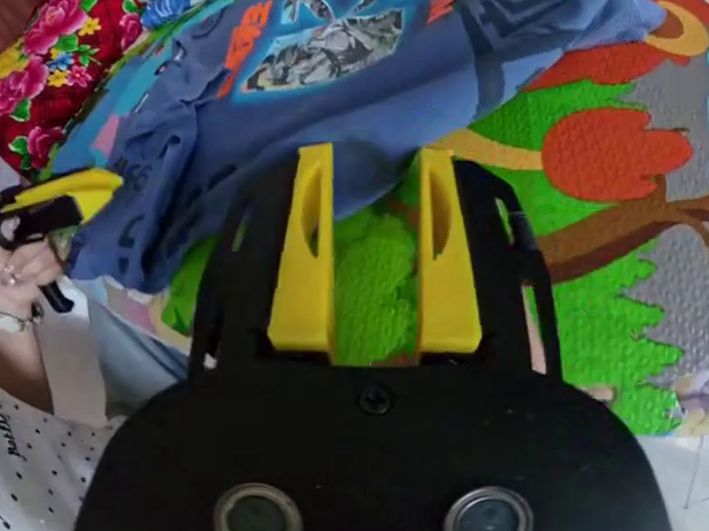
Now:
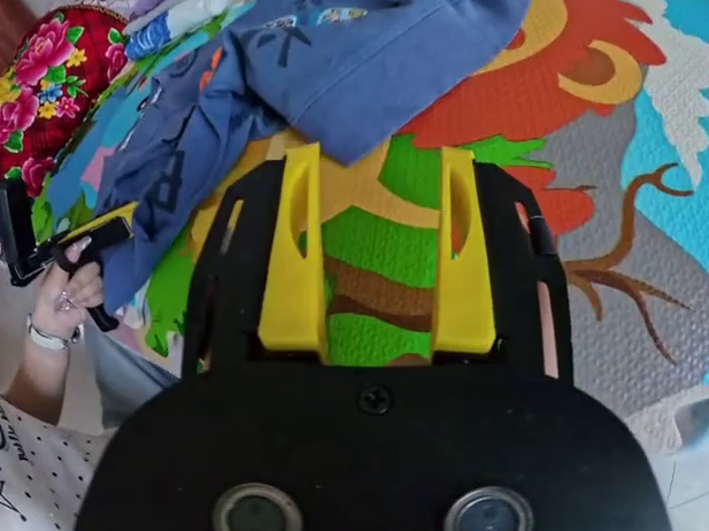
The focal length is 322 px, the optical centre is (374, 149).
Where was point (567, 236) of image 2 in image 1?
[672, 174]
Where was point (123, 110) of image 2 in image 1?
[138, 77]
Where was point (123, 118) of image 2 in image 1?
[138, 85]
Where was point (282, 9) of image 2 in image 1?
out of view
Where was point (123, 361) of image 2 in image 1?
[129, 343]
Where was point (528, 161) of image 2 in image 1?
[620, 103]
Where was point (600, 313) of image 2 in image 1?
out of view
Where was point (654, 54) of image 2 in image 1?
out of view
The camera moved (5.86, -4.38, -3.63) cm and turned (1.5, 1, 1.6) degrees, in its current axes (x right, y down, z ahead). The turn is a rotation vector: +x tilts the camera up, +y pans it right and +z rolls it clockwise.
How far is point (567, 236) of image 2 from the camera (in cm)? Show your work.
In image 1: (672, 174)
Lens distortion: too large to triangulate
Depth: about 19.5 cm
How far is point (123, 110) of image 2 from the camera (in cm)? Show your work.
In image 1: (138, 77)
Lens distortion: too large to triangulate
Depth: about 67.9 cm
